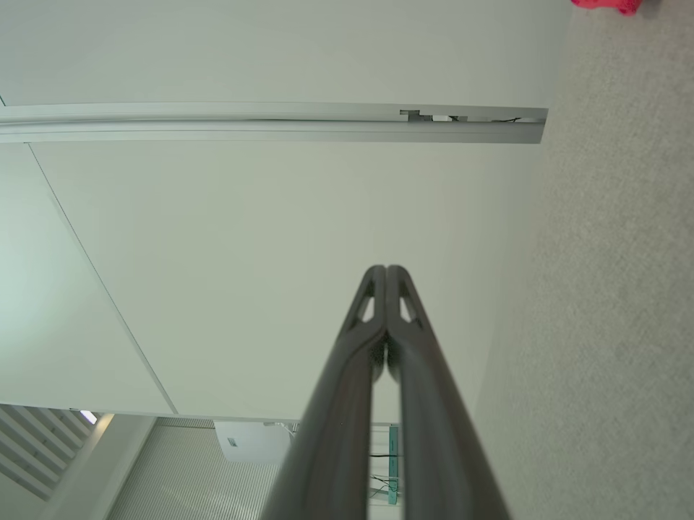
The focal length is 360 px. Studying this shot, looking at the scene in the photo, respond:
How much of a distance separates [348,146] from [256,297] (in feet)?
1.546

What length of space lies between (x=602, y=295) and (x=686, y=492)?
0.110m

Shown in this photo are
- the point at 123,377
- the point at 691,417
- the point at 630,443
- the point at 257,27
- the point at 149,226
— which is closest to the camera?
the point at 691,417

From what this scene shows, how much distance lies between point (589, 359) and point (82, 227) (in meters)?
1.013

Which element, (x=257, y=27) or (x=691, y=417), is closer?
(x=691, y=417)

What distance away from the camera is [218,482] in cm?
229.1

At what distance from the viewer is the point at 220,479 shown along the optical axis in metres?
2.292

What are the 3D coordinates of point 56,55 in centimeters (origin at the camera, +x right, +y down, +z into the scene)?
(-50.1, -35.4, 64.1)

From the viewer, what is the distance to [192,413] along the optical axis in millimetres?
1298

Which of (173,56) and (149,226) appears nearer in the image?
(173,56)

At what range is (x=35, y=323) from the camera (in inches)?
43.48

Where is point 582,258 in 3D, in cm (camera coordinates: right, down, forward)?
(16.8, -0.1, 23.3)

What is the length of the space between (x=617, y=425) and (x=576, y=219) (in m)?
0.141

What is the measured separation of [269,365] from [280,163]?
651 mm

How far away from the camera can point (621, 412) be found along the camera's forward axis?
186 mm

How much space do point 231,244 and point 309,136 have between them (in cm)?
32.5

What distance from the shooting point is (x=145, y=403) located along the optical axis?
1316 millimetres

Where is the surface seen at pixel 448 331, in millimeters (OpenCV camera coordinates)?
(278, 196, 940)

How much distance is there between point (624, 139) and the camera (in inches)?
7.43

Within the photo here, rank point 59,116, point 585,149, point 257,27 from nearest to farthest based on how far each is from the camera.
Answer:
point 585,149, point 257,27, point 59,116

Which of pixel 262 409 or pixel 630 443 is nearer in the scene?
pixel 630 443

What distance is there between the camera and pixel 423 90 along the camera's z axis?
596 millimetres

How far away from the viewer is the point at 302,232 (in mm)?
801
